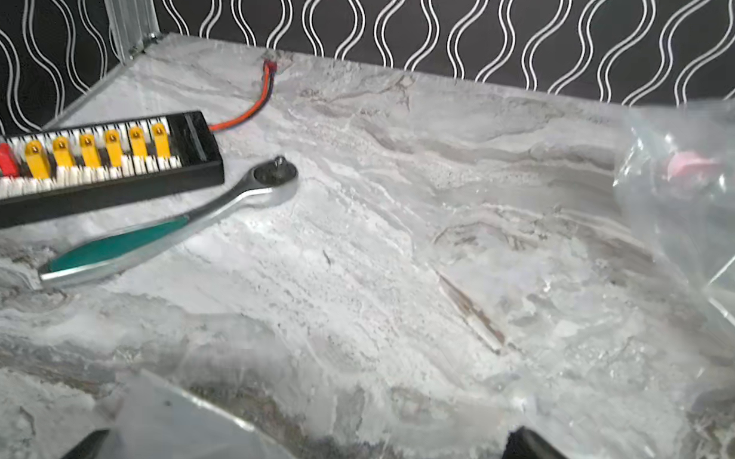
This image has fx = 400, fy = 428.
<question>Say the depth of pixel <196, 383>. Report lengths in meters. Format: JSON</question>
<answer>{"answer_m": 0.160}</answer>
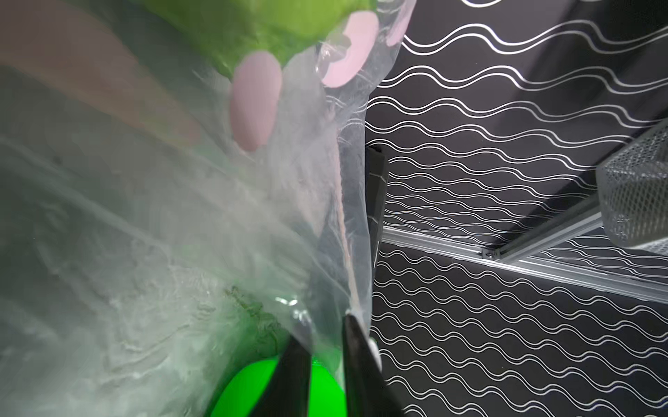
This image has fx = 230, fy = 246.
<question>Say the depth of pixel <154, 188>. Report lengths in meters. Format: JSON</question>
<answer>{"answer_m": 0.095}</answer>
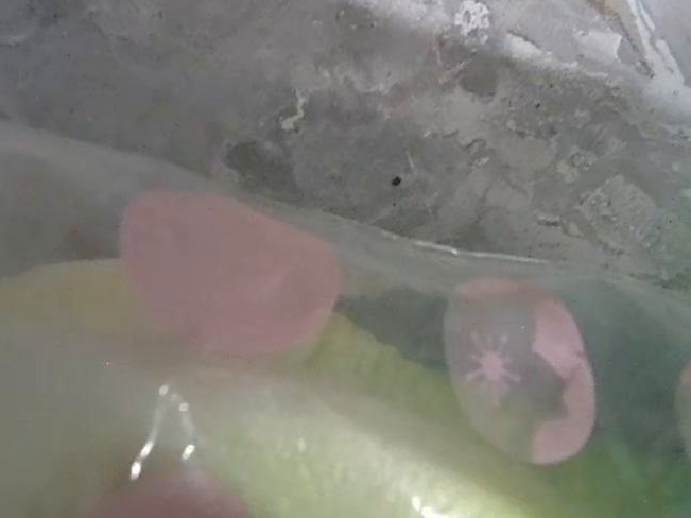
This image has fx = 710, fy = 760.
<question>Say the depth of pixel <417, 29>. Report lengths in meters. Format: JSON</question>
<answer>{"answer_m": 0.160}</answer>
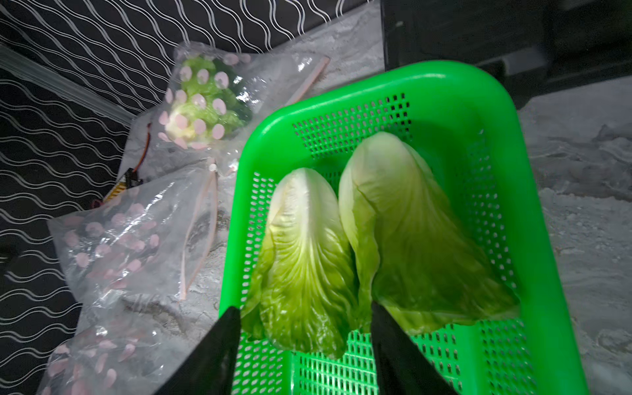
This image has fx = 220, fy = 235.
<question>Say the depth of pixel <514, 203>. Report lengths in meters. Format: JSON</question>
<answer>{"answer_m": 0.151}</answer>
